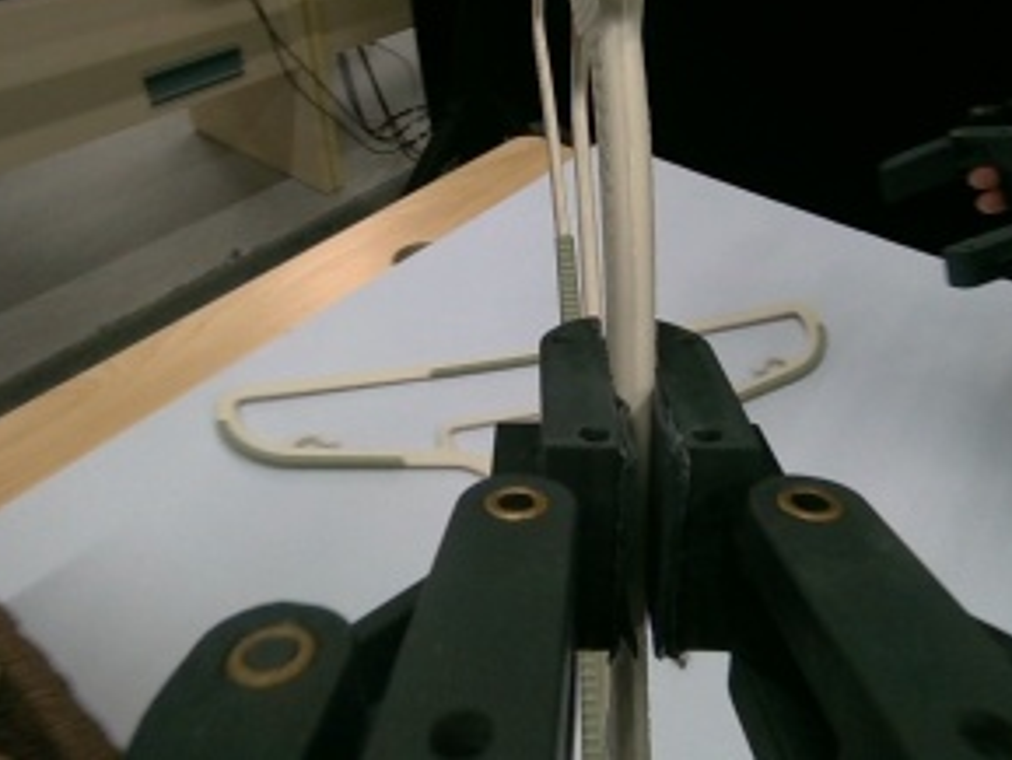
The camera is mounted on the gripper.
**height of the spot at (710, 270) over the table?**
0.000 m

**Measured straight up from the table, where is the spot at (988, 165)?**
0.155 m

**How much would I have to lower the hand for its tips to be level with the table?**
0.270 m

